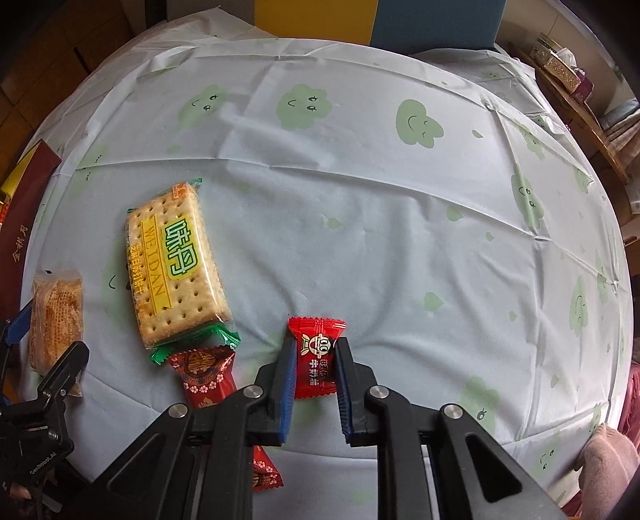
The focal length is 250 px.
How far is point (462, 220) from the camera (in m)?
0.146
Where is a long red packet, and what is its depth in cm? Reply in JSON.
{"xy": [316, 335], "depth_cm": 12.0}
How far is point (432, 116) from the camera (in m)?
0.171
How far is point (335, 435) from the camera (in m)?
0.111
